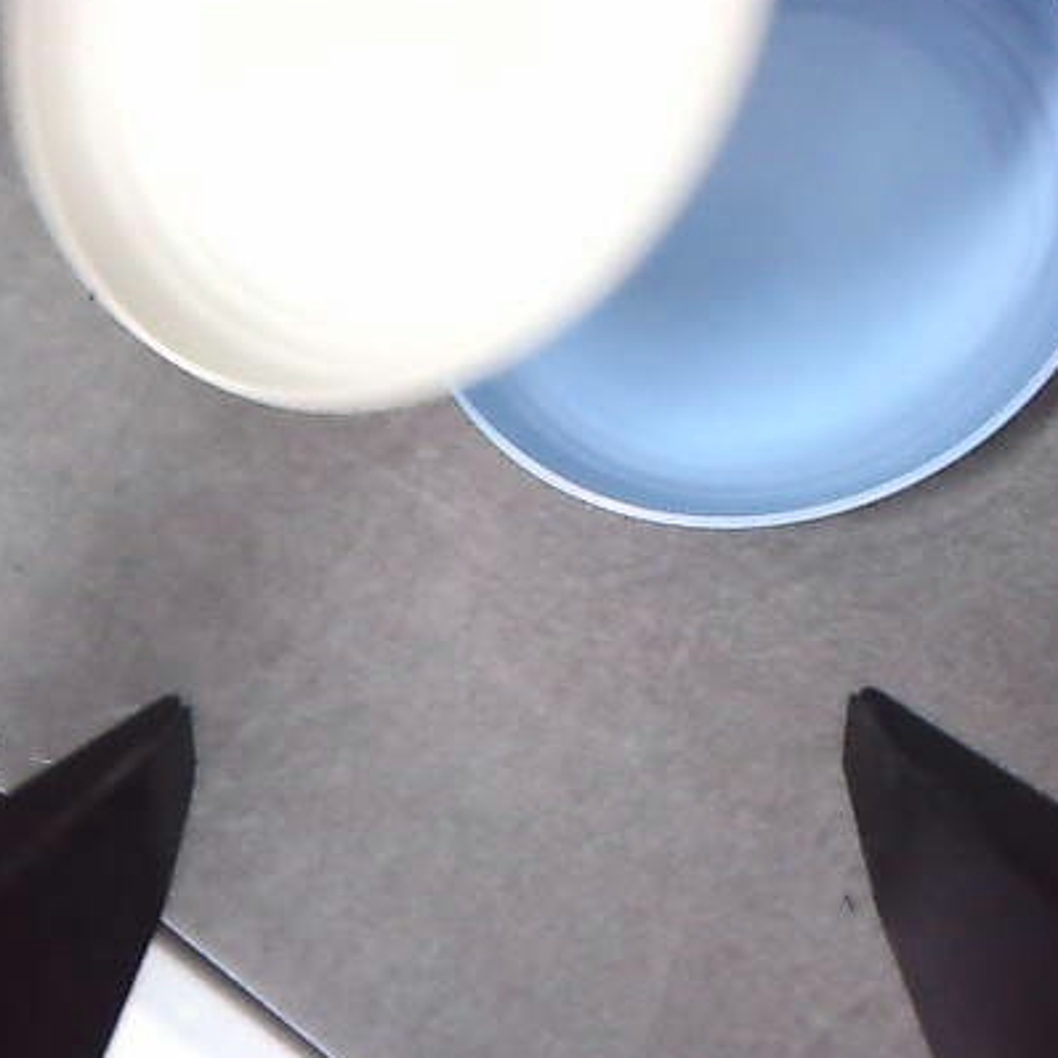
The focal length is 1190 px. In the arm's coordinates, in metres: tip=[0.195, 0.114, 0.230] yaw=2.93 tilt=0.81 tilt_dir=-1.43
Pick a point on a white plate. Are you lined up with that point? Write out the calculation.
White plate: at (389, 78)
Going straight down, the gripper lands at: (793, 845)
Error right in the image ≈ -0.067 m
Error up in the image ≈ 0.167 m
Image right, in the arm's axes = (cos(yaw), sin(yaw)) = (cos(2.93), sin(2.93)) = (-0.978, 0.210)
Image up, in the arm's axes = (-sin(yaw), cos(yaw)) = (-0.210, -0.978)
Move = error right · image right + error up · image up = -0.067 · (-0.978, 0.210) + 0.167 · (-0.210, -0.978) = (0.030, -0.177) m
Target = tip + move = (0.195, 0.114) + (0.030, -0.177) = (0.225, -0.063) m
Distance to move = √(0.030² + (-0.177)²) = 0.180 m
Lined up (within 0.02 m)? 0.180 ≥ 0.02, so no
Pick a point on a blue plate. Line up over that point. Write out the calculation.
Blue plate: at (867, 237)
Going straight down, the gripper lands at: (793, 845)
Error right in the image ≈ 0.035 m
Error up in the image ≈ 0.164 m
Image right, in the arm's axes = (cos(yaw), sin(yaw)) = (cos(2.93), sin(2.93)) = (-0.978, 0.210)
Image up, in the arm's axes = (-sin(yaw), cos(yaw)) = (-0.210, -0.978)
Move = error right · image right + error up · image up = 0.035 · (-0.978, 0.210) + 0.164 · (-0.210, -0.978) = (-0.069, -0.153) m
Target = tip + move = (0.195, 0.114) + (-0.069, -0.153) = (0.126, -0.039) m
Distance to move = √((-0.069)² + (-0.153)²) = 0.168 m
Lined up already (within 0.02 m)? 0.168 ≥ 0.02, so no
